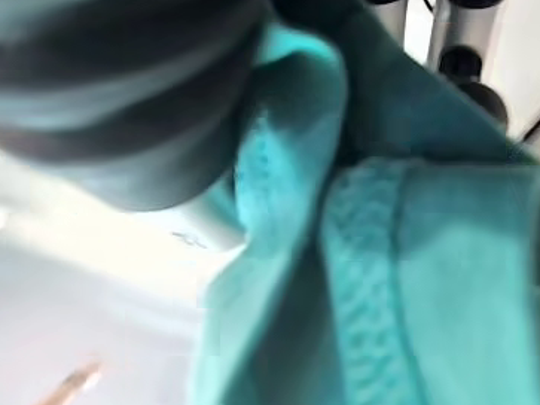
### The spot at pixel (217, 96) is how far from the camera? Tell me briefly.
Roughly 60 mm.

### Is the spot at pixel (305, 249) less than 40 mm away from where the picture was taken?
no

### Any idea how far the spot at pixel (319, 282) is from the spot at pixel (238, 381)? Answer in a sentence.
That's roughly 16 mm.

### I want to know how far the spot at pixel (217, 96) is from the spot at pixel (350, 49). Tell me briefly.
25 mm or so.

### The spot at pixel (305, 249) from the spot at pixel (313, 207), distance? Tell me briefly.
Approximately 6 mm.

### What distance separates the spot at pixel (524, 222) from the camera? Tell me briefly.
Estimated at 54 mm.

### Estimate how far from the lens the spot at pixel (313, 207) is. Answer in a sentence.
It's roughly 62 mm from the lens.

